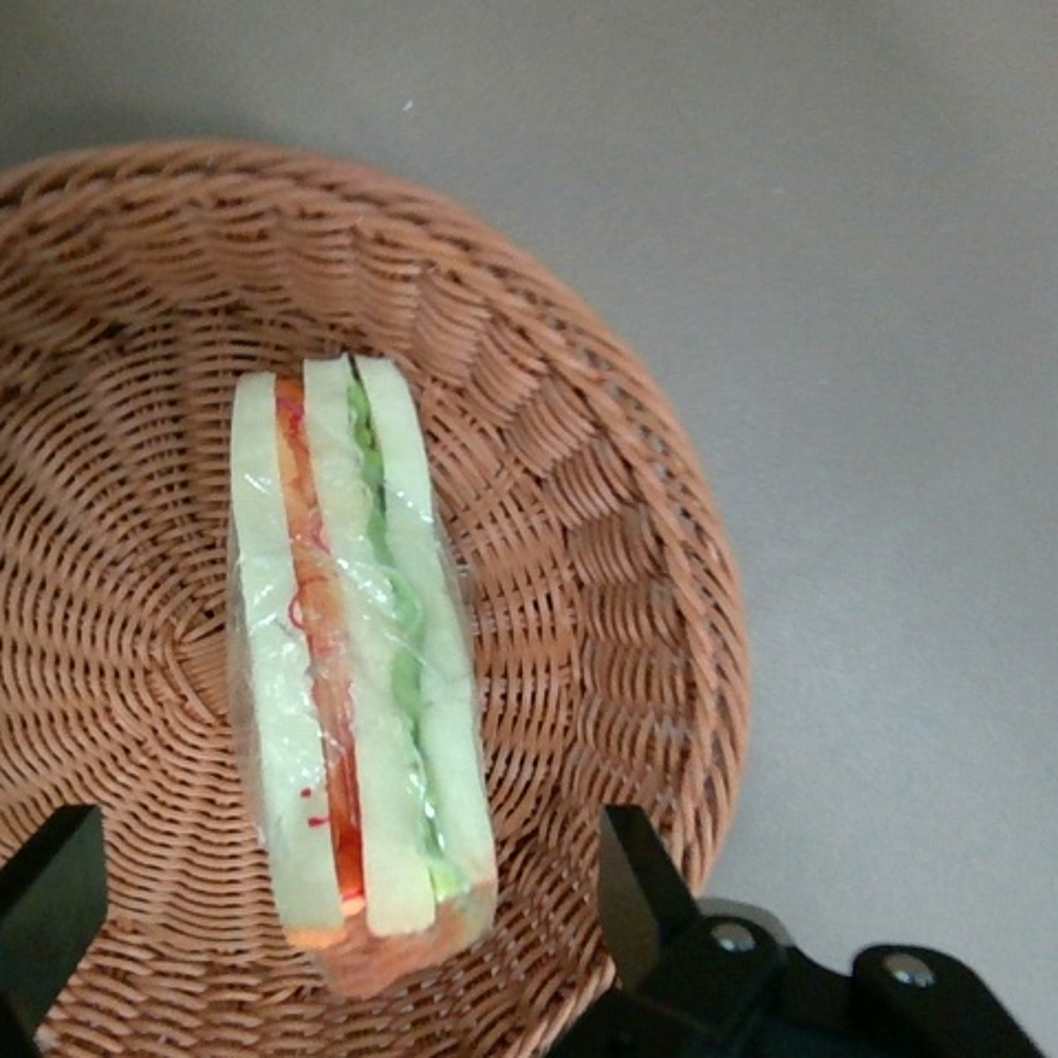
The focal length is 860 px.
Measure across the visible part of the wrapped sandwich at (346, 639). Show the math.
Physical size ≈ 15.2 cm
Edges: (315, 361), (386, 985)
Size in the image = √((386 - 315)² + (985 - 361)²) = 628 px
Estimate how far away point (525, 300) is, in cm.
21.7
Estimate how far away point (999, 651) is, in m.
0.28
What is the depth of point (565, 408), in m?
0.23
